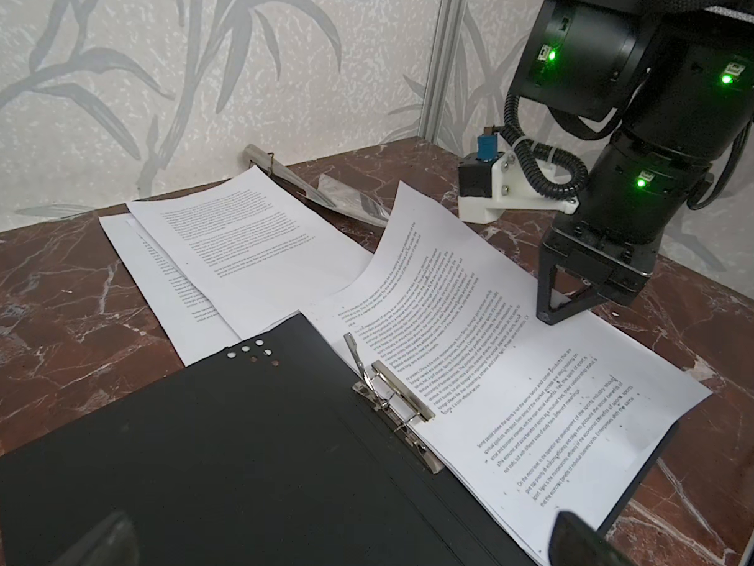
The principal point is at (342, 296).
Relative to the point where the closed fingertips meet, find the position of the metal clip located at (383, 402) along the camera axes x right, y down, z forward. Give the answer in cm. (3.7, 3.3, 26.8)
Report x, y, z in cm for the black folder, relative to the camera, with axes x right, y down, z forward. (-1.1, 16.1, 27.8)
